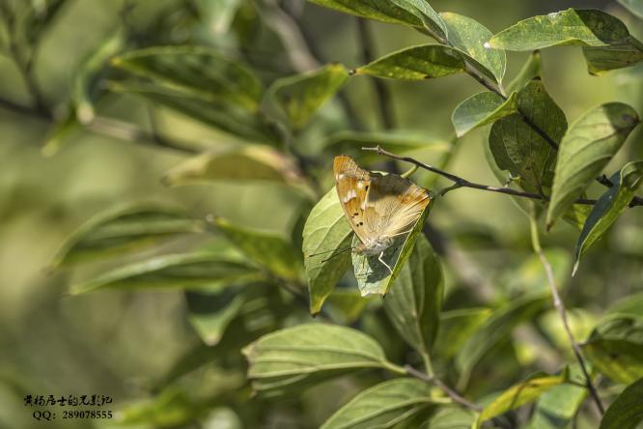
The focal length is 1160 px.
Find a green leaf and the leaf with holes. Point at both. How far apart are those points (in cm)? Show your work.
Green leaf: at (173, 273), depth ≈ 49.0 cm
Leaf with holes: at (475, 44), depth ≈ 36.1 cm
Offset across the image ≈ 13.5 cm
Depth offset = 49.0 − 36.1 = 12.9 cm
Total distance = √(offset across the image² + depth offset²) = √(13.5² + 12.9²) = 18.7 cm
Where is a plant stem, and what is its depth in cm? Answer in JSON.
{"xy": [468, 183], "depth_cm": 35.6}
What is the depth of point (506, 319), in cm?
48.3
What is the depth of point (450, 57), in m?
0.356
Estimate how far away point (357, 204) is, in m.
0.368
